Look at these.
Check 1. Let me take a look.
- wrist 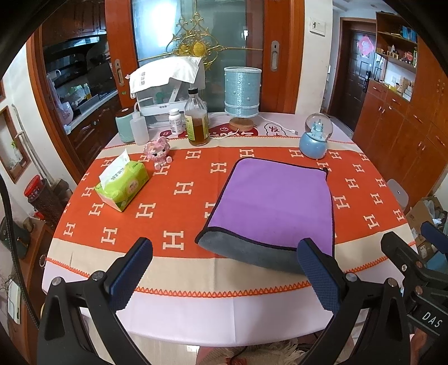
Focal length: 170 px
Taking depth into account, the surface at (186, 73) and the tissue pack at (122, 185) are 45.9 cm apart.
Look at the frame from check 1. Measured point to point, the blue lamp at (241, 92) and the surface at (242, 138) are 17.0 cm apart.
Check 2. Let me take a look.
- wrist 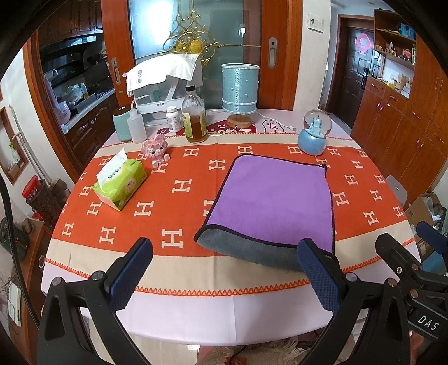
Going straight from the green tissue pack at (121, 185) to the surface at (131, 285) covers 36.4 cm.
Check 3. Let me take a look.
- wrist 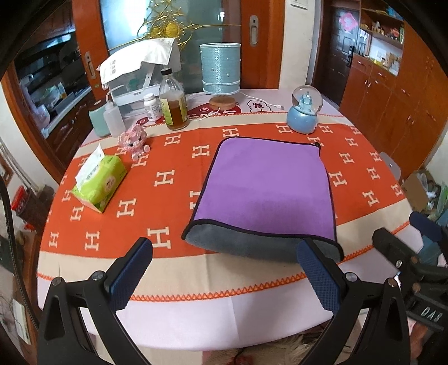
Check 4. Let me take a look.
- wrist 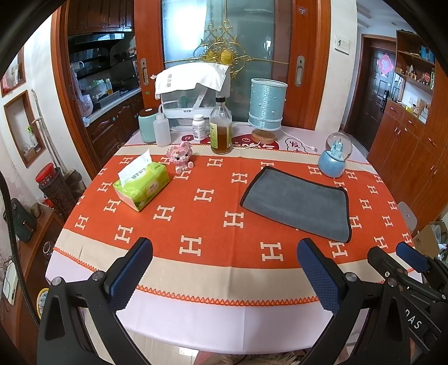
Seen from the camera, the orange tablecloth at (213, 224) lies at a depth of 39.3 cm.
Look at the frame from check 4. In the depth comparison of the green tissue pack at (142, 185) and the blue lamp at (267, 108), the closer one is the green tissue pack.
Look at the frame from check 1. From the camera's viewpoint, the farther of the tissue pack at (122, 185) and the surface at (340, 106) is the surface at (340, 106).
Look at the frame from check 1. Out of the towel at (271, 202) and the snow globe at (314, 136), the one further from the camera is the snow globe.
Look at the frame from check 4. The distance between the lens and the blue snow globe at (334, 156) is 48.1 cm.
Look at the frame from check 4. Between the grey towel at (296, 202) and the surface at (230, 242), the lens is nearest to the surface at (230, 242).
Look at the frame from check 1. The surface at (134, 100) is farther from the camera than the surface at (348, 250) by 42.4 cm.
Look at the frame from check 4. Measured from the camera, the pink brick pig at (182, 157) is 50.4 cm away.
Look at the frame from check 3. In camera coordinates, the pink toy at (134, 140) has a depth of 40.7 cm.
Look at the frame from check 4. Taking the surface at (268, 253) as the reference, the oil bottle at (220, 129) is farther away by 19.0 cm.
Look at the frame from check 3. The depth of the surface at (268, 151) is 42.7 cm.
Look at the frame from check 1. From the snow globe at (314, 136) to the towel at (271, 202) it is 28.9 cm.
